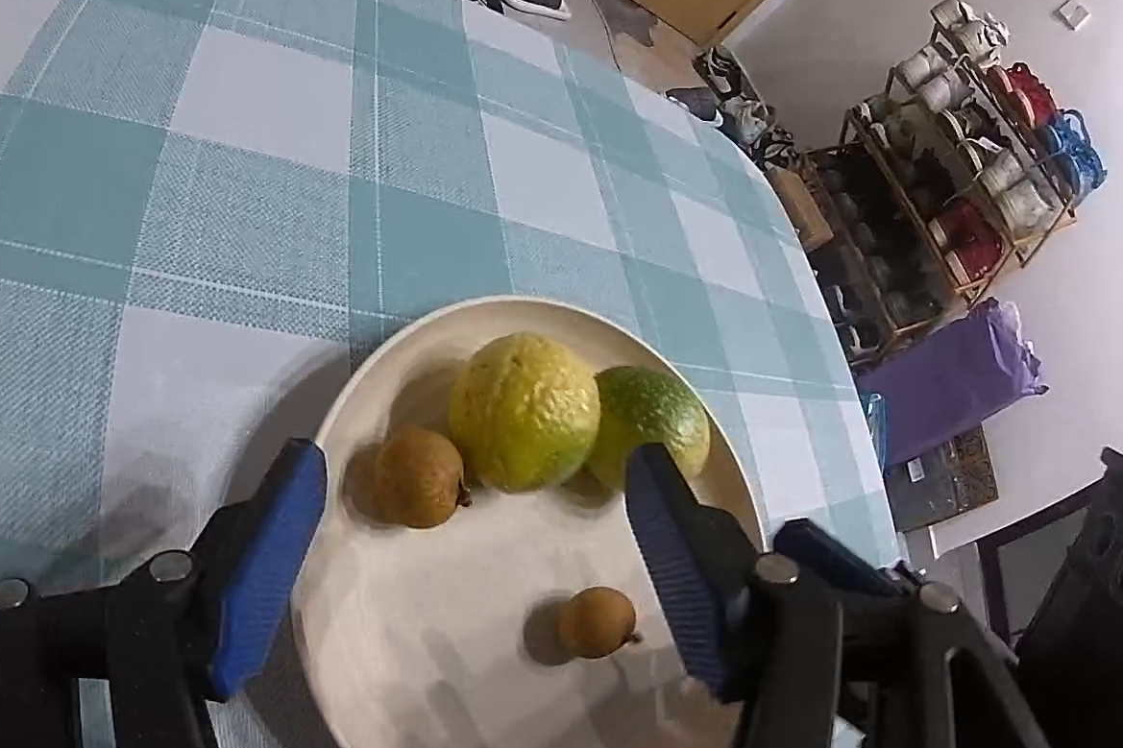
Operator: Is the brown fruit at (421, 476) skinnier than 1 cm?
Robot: no
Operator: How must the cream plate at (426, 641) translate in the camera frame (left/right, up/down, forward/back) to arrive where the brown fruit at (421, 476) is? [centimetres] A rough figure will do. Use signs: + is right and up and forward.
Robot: +0, +5, +0
